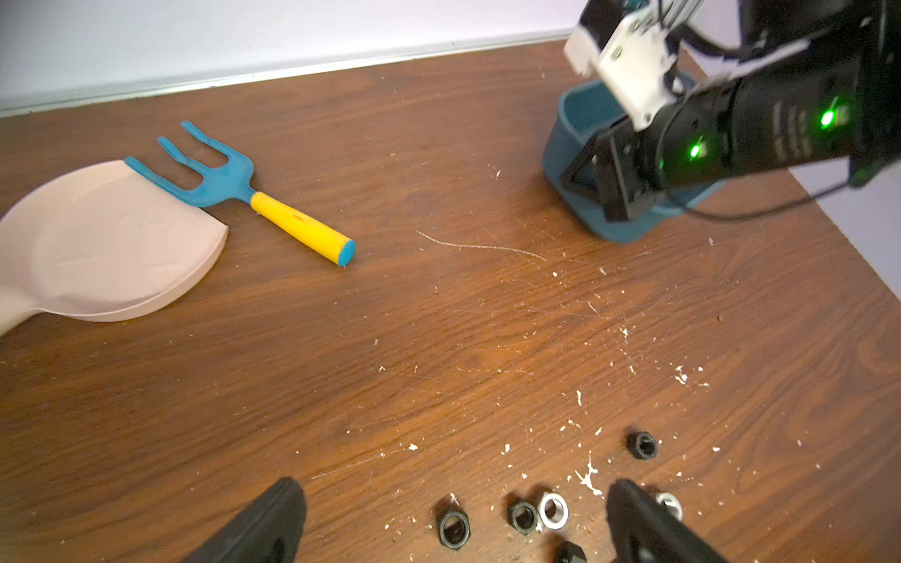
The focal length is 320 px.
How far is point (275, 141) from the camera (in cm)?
34.7
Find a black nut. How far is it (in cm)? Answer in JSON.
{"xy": [521, 511], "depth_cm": 25.3}
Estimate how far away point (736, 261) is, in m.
0.40
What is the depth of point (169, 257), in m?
0.27
